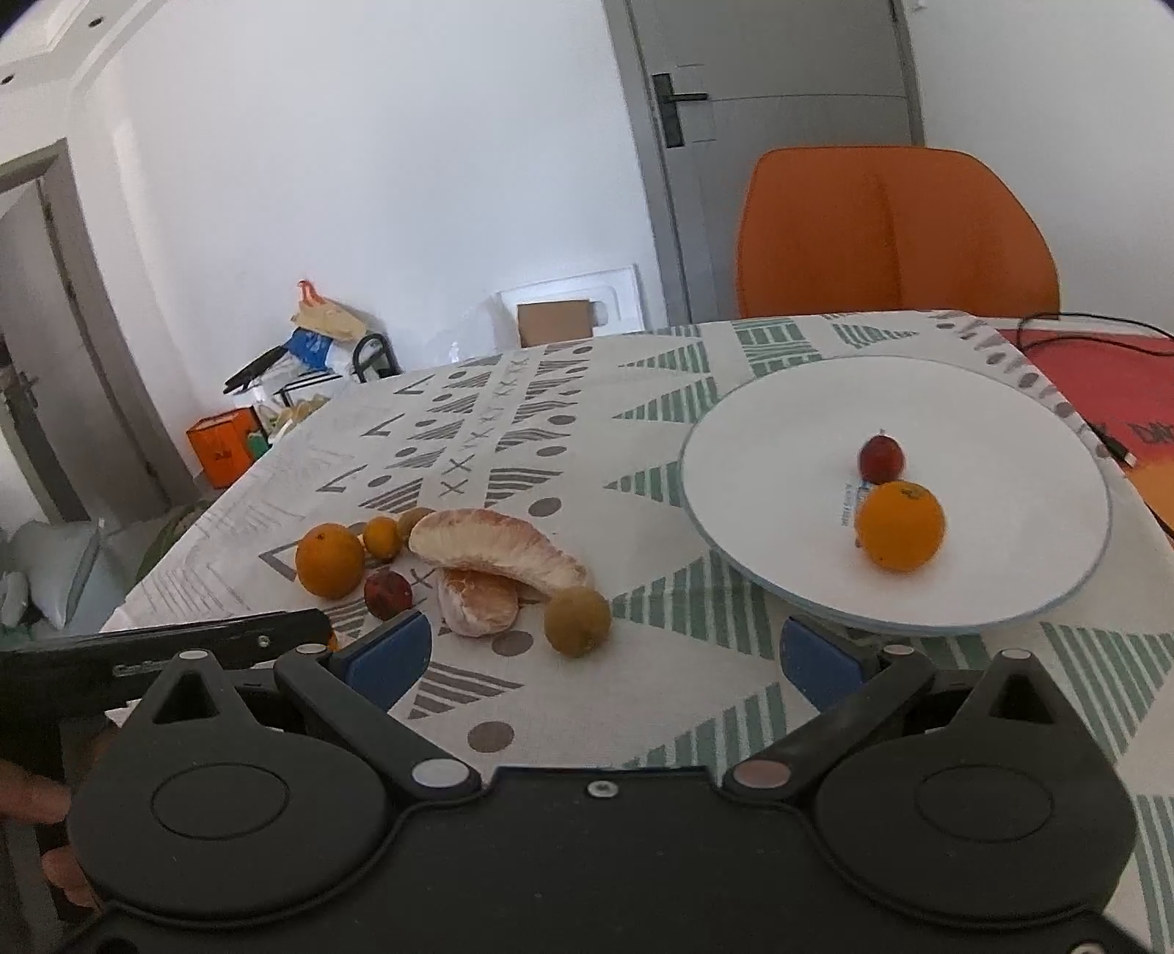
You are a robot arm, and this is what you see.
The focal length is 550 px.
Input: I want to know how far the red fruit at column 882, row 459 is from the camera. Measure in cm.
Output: 24.4 centimetres
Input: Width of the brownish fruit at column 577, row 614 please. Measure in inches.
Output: 1.0 inches
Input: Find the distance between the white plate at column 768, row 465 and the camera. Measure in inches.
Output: 10.5 inches
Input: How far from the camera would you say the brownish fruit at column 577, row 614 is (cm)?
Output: 20.8 centimetres
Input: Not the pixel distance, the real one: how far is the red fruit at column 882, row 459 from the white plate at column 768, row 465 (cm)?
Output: 5.9 centimetres
